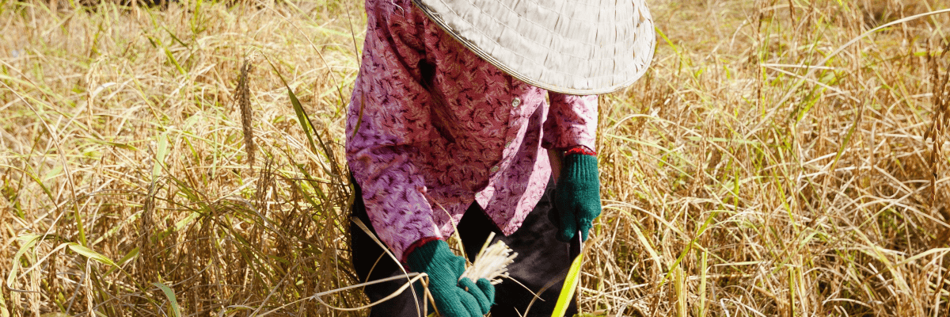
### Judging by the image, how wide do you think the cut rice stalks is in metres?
around 0.06 m

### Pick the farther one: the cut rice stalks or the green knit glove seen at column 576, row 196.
the green knit glove

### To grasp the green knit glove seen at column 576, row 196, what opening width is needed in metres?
around 0.09 m

